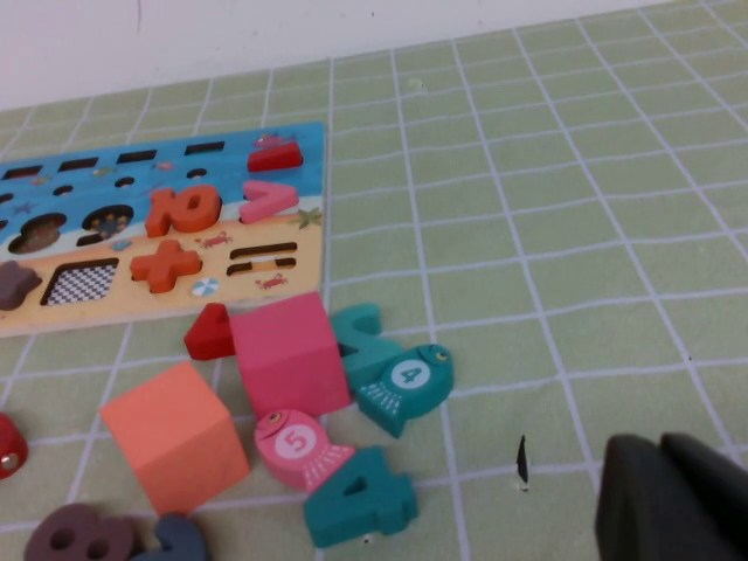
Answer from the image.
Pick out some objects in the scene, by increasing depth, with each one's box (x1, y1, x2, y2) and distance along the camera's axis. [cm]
- orange cube: [99, 362, 250, 515]; 23.3 cm
- pink cube: [230, 292, 351, 420]; 25.6 cm
- teal fish toy: [356, 345, 453, 437]; 26.8 cm
- red toy piece: [183, 303, 235, 361]; 30.3 cm
- orange plus sign: [130, 240, 202, 293]; 34.4 cm
- wooden puzzle board: [0, 0, 748, 561]; 35.9 cm
- wooden puzzle board: [0, 123, 325, 337]; 40.3 cm
- red toy piece: [248, 143, 304, 172]; 41.9 cm

